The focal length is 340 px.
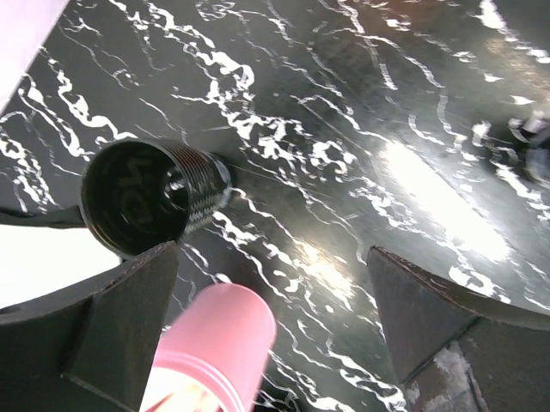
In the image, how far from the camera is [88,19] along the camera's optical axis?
14.37 inches

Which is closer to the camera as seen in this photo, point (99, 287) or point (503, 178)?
point (99, 287)

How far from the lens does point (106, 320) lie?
88mm

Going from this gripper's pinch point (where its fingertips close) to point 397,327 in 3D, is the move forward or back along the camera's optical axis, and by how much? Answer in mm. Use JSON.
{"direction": "back", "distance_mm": 35}

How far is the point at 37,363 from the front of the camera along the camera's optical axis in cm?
6.2

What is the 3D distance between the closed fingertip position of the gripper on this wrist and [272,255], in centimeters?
22.9

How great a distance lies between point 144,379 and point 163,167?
233mm

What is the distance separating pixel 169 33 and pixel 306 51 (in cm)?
14.7

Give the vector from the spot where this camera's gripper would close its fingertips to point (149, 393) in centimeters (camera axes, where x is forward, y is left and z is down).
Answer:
(10.6, 9.5, 12.3)

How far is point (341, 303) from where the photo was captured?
0.371 meters

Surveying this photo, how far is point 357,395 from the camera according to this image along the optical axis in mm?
388

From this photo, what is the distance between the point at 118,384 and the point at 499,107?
364mm

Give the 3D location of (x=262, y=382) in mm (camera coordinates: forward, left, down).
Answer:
(406, 17, 212)

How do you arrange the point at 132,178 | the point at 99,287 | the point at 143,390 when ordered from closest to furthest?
the point at 99,287, the point at 143,390, the point at 132,178

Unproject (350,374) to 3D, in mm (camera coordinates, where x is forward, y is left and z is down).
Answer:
(384, -85, 191)

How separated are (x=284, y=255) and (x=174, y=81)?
22.4cm

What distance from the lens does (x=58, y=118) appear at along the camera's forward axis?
1.288ft

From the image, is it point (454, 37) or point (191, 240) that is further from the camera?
point (191, 240)

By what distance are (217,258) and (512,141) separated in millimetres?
324

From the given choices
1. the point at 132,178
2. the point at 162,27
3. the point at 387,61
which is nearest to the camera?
the point at 132,178

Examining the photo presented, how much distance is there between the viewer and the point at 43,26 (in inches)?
14.48

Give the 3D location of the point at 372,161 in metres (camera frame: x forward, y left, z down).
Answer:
(0.339, -0.098, -0.048)

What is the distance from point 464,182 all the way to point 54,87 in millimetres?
462

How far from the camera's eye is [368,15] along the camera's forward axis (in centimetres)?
31.6

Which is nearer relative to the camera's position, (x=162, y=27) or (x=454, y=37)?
(x=454, y=37)

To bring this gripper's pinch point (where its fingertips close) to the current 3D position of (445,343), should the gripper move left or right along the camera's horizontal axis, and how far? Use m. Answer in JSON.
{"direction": "right", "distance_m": 0.044}

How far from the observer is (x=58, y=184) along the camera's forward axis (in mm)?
408
